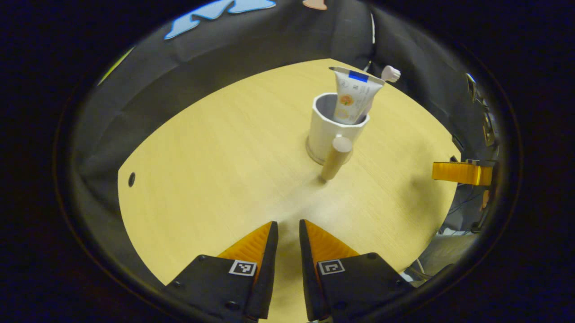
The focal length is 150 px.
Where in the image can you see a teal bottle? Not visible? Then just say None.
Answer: None
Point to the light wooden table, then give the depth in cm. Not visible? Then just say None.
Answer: x=215, y=157, 25 centimeters
